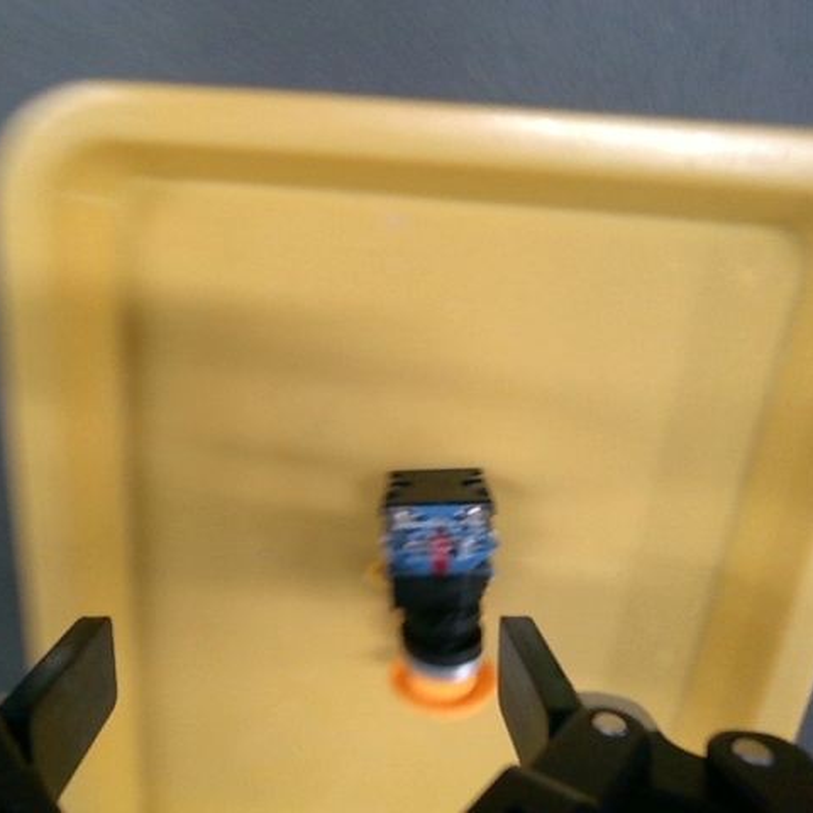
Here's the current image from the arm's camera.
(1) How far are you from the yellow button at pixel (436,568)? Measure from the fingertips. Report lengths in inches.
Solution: About 2.4 in.
